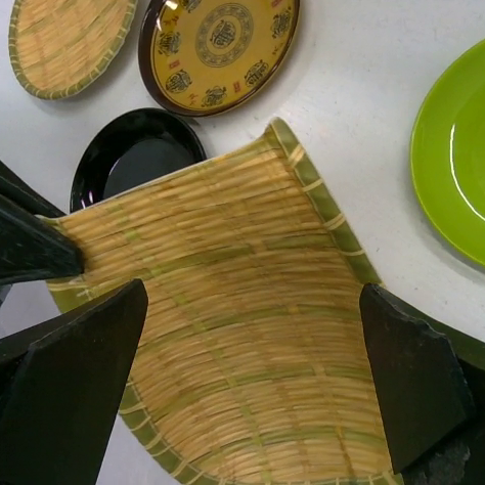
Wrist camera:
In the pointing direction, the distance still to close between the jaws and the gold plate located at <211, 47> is 25.8 centimeters.
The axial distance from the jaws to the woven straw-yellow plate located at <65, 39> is 33.6 centimeters.
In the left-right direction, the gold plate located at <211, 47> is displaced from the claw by 4.4 centimeters left.
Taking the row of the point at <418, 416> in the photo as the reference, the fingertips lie above it.
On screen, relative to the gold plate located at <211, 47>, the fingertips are lower.
